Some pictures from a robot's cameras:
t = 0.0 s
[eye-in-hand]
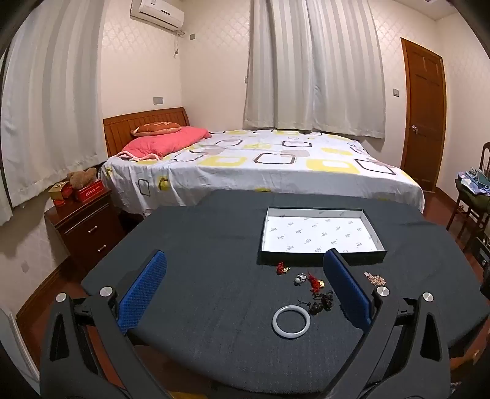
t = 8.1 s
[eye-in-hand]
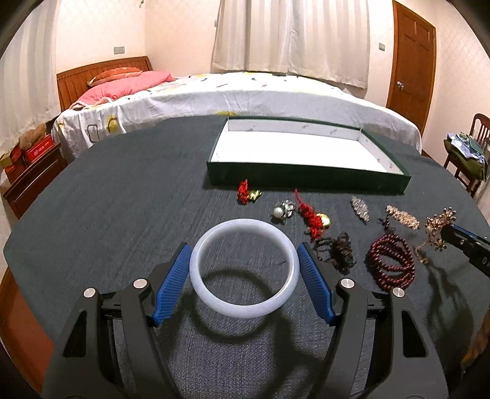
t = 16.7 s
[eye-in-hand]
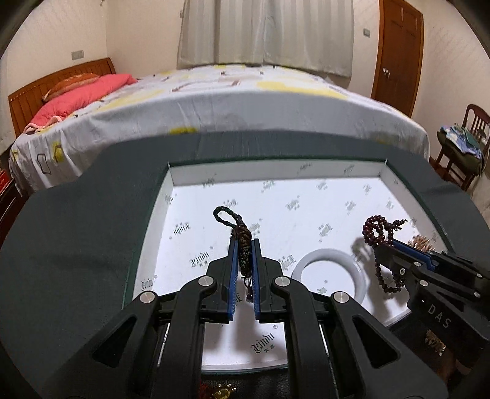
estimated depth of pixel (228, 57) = 1.35 meters
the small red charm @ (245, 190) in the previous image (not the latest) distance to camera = 0.23 meters
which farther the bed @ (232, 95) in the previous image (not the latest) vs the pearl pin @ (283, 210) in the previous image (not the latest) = the bed
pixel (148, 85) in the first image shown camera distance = 1.59 meters
